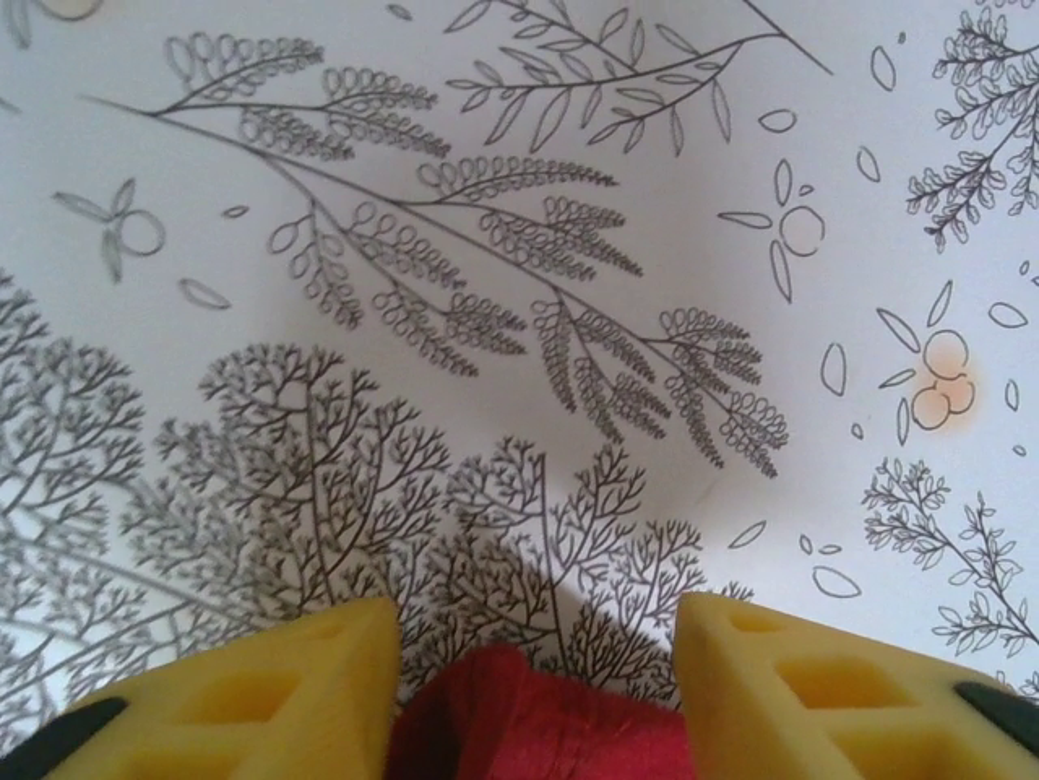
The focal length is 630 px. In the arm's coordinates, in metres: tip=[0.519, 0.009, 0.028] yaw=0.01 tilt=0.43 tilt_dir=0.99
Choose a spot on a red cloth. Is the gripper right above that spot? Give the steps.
Red cloth: pixel (495, 719)
Going straight down, the gripper lands at: (526, 603)
Offset right in the picture ≈ -0.007 m
Offset up in the picture ≈ -0.012 m
Picture right, in the arm's axes = (cos(yaw), sin(yaw)) = (cos(0.01), sin(0.01)) = (1.000, 0.010)
Picture up, in the arm's axes = (-sin(yaw), cos(yaw)) = (-0.010, 1.000)
Move = offset right × picture right + offset up × picture up = -0.007 × (1.000, 0.010) + (-0.012) × (-0.010, 1.000) = (-0.007, -0.012) m
Target = tip + move = (0.519, 0.009) + (-0.007, -0.012) = (0.512, -0.003) m
Distance to move = √((-0.007)² + (-0.012)²) = 0.014 m
Lined up (within 0.02 m)? 0.014 < 0.02, so yes
